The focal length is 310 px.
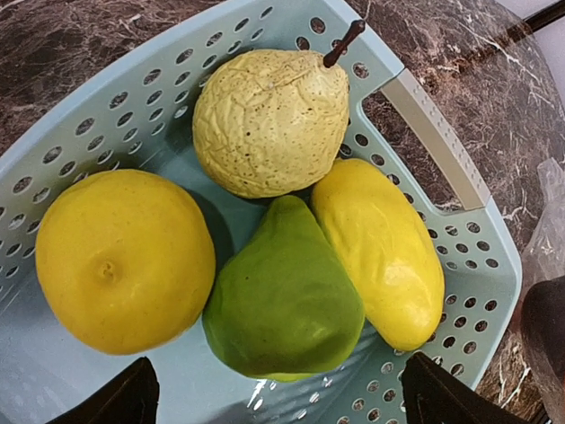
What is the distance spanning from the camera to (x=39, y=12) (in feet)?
0.449

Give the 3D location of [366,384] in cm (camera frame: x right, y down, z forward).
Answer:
(5.4, 11.0, 17.0)

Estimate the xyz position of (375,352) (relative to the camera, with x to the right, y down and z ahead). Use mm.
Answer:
(64, 95, 188)

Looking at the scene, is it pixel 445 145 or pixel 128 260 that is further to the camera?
pixel 445 145

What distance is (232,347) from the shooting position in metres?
0.109

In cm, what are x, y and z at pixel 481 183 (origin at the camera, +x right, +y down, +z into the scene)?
(10.2, -1.4, 13.4)

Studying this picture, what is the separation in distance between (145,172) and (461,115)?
0.294 metres

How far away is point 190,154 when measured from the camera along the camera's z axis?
0.165m

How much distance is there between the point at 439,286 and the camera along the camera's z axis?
6.07 inches

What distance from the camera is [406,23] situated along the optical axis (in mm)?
258

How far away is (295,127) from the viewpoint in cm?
11.3

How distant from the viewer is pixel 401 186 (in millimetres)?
169

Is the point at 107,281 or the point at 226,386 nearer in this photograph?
the point at 107,281

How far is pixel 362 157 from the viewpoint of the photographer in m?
0.172

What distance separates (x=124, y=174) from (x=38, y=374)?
13.2 centimetres

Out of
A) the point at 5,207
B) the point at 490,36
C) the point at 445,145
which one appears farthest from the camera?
the point at 490,36

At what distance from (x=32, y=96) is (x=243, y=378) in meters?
0.213

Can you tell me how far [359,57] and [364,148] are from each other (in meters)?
0.054

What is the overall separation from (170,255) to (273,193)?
0.055 metres

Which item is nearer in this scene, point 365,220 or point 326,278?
point 326,278

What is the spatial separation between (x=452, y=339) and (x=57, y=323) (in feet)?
0.736

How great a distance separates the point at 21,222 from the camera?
9.1cm

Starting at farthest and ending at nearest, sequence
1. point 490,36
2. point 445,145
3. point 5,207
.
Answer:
point 490,36
point 445,145
point 5,207
